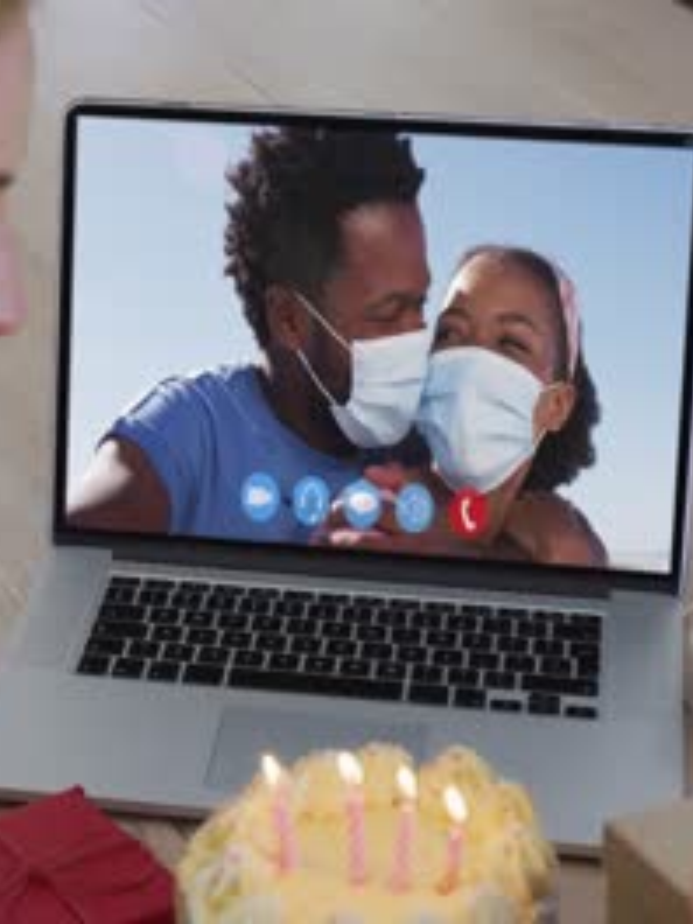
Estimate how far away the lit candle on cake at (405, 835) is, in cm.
82.6
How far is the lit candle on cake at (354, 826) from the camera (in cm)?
83.3
